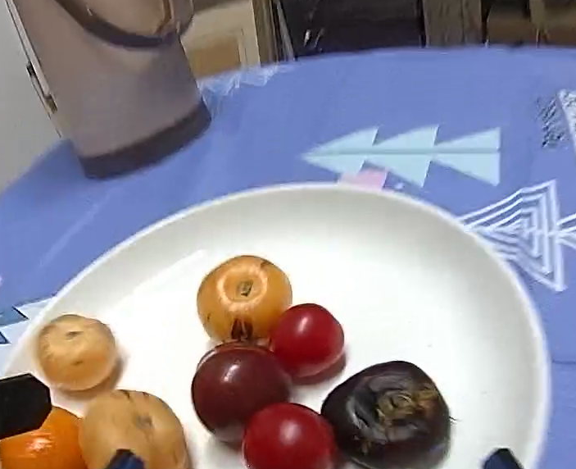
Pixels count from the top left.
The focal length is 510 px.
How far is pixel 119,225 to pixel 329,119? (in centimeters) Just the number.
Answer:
21.4
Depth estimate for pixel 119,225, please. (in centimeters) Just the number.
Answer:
40.7
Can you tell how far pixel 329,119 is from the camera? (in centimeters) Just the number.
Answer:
46.9
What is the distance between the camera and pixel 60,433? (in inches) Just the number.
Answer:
7.1
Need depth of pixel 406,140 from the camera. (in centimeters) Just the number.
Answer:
39.7
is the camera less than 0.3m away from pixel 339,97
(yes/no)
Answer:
No
